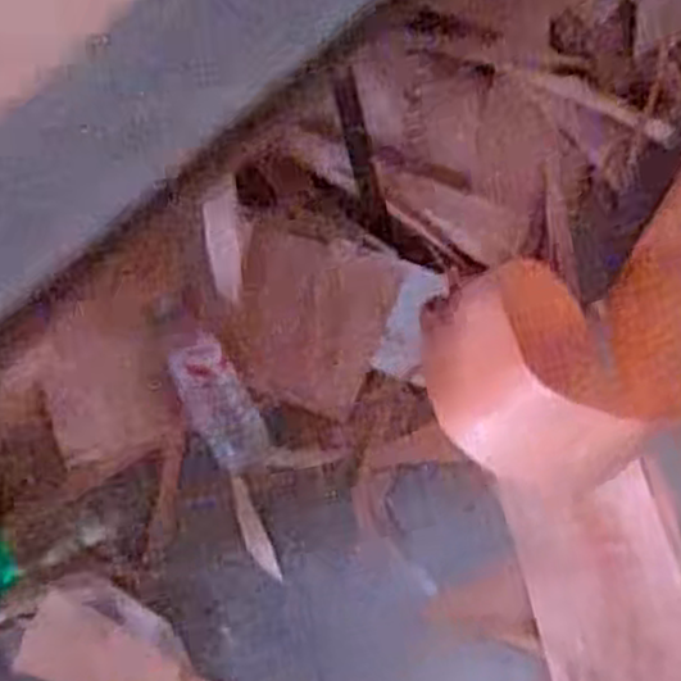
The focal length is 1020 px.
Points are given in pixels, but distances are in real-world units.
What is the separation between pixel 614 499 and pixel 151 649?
530 millimetres

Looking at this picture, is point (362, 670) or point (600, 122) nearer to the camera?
point (362, 670)

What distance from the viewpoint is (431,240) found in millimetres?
1255

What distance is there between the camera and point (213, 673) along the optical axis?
1146 millimetres

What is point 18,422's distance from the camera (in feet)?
3.894

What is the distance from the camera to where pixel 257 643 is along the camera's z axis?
3.792 ft

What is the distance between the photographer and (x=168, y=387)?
3.927ft

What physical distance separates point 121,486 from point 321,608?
0.266 m

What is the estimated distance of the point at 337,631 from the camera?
45.27 inches

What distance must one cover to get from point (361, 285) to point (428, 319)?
9.5 centimetres

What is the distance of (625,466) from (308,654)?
0.404 metres

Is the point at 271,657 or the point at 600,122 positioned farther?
the point at 600,122

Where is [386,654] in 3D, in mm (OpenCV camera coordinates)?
(51, 342, 1129)

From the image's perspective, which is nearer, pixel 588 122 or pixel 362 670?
pixel 362 670

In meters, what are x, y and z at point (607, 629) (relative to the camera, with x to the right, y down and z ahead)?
(0.291, 0.314, 1.109)

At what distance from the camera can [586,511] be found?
42.98 inches

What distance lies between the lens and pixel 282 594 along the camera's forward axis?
1.168 m

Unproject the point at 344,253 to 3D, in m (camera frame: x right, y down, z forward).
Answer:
(0.005, -0.106, 1.235)

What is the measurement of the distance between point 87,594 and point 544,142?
29.42 inches

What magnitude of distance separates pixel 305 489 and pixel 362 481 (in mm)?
66

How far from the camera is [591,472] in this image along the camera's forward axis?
1.070 metres
